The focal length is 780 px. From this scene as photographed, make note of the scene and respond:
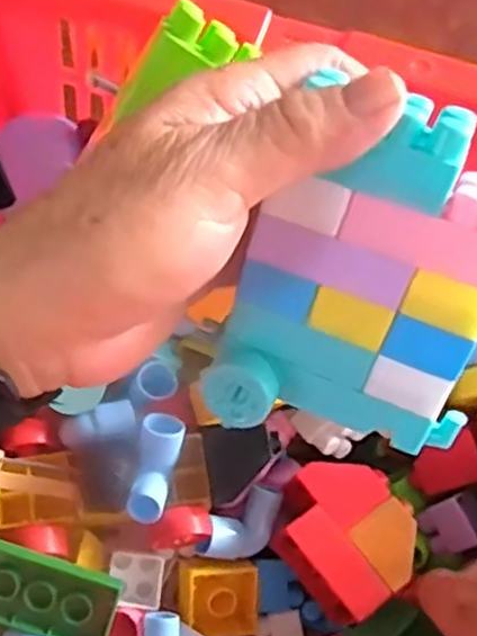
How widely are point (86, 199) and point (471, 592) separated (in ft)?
0.653

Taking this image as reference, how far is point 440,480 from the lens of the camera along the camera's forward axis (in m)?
0.369

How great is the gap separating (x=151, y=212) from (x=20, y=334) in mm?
46

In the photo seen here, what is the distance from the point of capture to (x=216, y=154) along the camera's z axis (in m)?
0.199

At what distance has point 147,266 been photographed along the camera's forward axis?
195mm

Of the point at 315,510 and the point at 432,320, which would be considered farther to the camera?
the point at 315,510

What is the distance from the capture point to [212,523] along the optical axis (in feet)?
1.105

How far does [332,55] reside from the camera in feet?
0.780

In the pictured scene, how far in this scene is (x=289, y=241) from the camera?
0.236 meters

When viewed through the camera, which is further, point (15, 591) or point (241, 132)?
point (15, 591)

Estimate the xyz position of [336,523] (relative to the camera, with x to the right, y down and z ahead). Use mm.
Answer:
(42, 89, 335)

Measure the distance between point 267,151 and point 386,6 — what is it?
0.415 metres

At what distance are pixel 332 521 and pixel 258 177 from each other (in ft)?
0.601

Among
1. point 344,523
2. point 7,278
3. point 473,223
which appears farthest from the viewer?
point 344,523

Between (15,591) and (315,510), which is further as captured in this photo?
(315,510)

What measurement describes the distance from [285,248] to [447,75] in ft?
0.472

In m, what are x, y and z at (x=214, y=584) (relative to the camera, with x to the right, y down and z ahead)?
(-0.011, 0.119, 0.340)

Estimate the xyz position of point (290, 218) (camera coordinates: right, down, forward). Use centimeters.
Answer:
(1.4, -2.7, 23.2)

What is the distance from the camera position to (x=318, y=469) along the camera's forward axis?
0.344 m

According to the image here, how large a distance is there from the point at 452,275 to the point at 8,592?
0.211 m

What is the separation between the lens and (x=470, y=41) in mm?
563

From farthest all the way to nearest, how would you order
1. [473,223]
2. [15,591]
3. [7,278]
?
[15,591], [473,223], [7,278]

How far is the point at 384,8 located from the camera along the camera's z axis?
571mm
